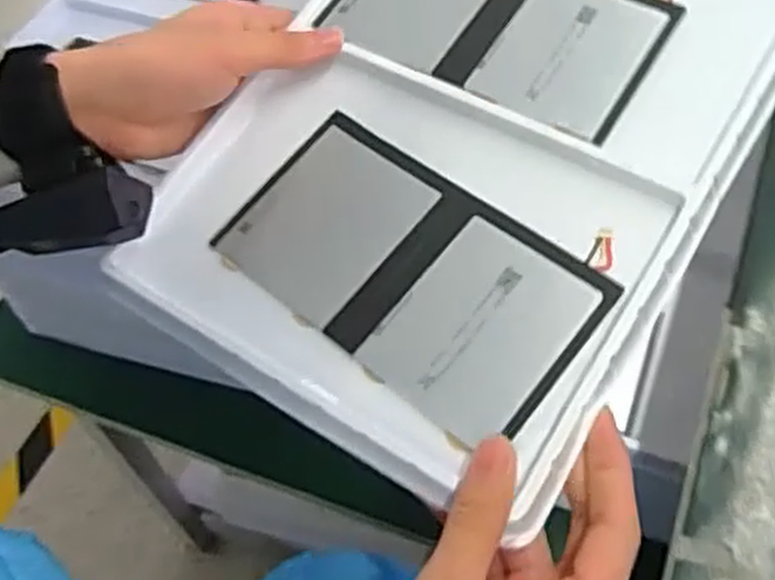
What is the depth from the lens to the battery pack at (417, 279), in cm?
39.7
